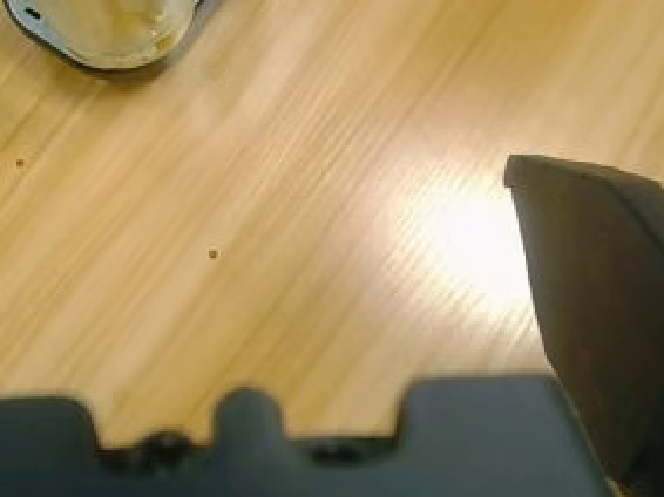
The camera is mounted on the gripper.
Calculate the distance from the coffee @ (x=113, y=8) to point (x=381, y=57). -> It's about 129 mm.
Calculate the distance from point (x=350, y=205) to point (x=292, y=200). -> It's about 26 mm.
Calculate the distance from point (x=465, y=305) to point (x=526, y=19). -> It's about 138 mm.
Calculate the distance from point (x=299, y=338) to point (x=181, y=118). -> It's about 112 mm.
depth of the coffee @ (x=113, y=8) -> Maybe 248 mm.
